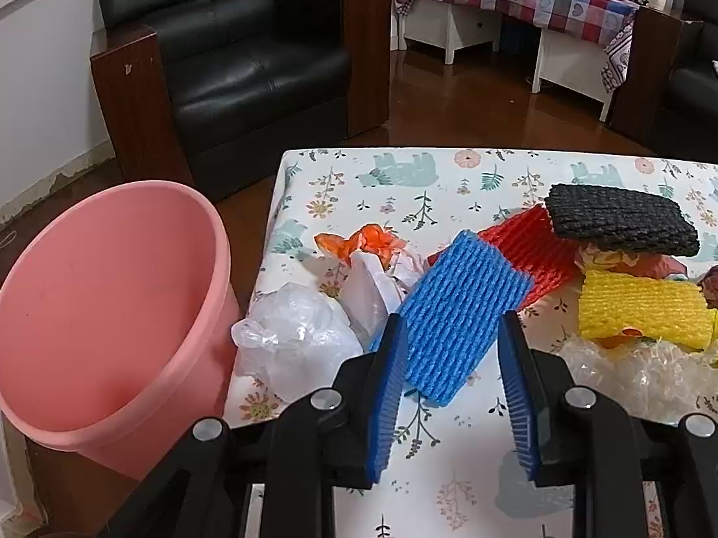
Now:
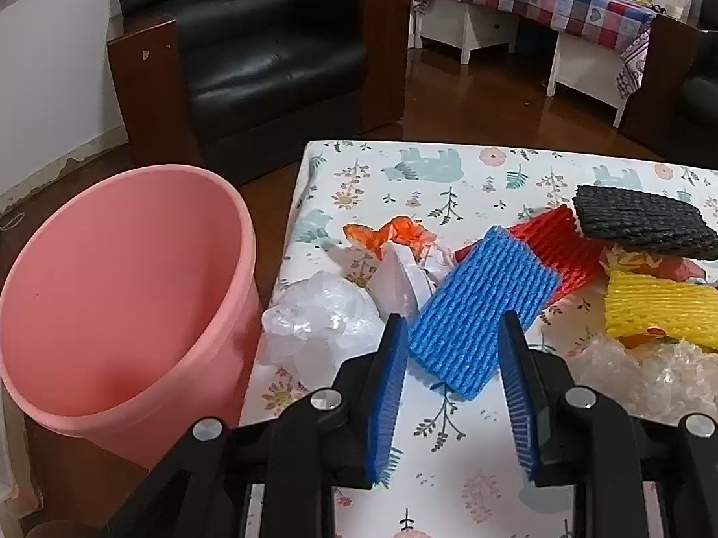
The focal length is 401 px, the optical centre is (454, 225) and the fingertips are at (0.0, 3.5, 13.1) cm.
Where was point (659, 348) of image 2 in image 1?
[636, 349]
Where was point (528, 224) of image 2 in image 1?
[502, 226]
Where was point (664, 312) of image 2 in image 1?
[640, 312]
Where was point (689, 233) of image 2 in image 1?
[665, 229]
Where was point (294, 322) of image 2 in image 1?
[262, 334]
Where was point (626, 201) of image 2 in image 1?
[600, 199]
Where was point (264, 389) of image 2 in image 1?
[241, 400]
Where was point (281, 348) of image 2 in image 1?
[252, 360]
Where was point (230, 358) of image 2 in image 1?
[209, 370]
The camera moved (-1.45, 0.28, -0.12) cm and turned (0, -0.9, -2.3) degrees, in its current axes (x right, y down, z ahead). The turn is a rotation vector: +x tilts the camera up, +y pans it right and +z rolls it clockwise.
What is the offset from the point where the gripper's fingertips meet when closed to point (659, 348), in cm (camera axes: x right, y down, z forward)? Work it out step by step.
Match in image 1: (636, 349)
Lens distortion: too large to triangulate
Depth by eye ≈ 18.7 cm
Right of the camera ≈ 10.9 cm
Down from the camera ≈ 6.6 cm
From the fingertips = (right, down, depth) - fingertips = (10.9, 6.6, 18.7) - (0.0, 3.5, 13.1) = (10.9, 3.1, 5.6) cm
Is that point where the fingertips would close? no
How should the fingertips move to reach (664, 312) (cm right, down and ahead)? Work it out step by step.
Match in image 1: (640, 312)
Lens distortion: too large to triangulate
Depth by eye ≈ 19.7 cm
Right of the camera ≈ 11.6 cm
Down from the camera ≈ 4.9 cm
From the fingertips = (right, down, depth) - fingertips = (11.6, 4.9, 19.7) - (0.0, 3.5, 13.1) = (11.6, 1.4, 6.6) cm
Is that point where the fingertips would close? no
